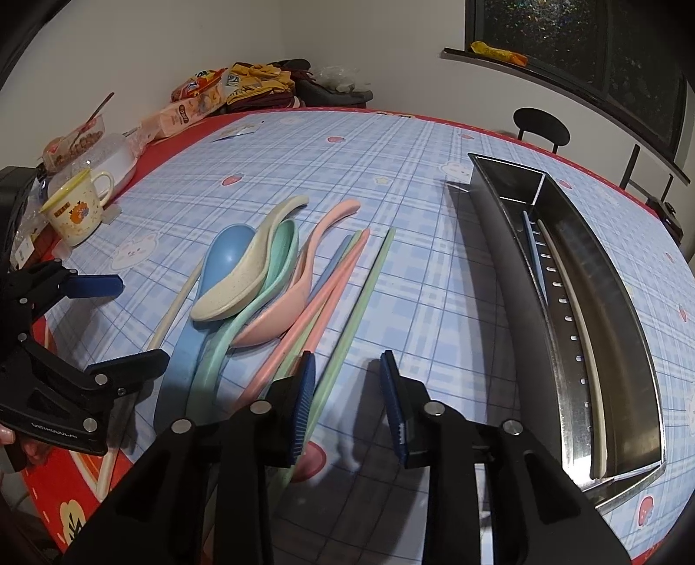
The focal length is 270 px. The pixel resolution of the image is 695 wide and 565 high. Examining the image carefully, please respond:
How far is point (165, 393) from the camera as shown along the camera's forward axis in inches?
4.11

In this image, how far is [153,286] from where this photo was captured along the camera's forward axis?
0.579 feet

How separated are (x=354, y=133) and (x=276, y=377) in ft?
1.232

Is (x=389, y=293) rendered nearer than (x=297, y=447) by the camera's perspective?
No

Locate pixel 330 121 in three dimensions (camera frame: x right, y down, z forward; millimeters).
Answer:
(-28, -302, 416)

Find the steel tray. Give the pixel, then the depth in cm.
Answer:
(499,243), 16.0 cm

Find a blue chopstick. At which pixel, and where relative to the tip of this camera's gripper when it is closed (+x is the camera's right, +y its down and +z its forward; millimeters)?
(532, 243), offset (158, -75, 56)

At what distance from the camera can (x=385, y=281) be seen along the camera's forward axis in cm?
17.0

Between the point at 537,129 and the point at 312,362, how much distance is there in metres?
1.162

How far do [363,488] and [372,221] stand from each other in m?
0.185

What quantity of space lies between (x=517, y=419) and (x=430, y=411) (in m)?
0.079

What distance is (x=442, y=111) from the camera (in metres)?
0.960

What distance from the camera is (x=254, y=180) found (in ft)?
0.894

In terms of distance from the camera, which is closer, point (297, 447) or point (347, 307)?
point (297, 447)

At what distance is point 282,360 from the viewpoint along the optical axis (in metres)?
0.131

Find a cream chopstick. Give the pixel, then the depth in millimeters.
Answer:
(570,296), 150 millimeters

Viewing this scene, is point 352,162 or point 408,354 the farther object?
point 352,162

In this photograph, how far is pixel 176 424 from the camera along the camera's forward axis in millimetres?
63

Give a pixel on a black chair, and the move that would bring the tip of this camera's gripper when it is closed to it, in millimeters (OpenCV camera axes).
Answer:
[541,123], offset (756, -676, 542)

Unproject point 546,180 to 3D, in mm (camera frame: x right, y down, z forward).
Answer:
(208, -113, 201)

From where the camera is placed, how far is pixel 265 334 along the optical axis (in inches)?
5.04

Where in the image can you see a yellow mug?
(78, 213)

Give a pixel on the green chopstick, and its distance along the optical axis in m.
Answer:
(364, 296), 0.163 m
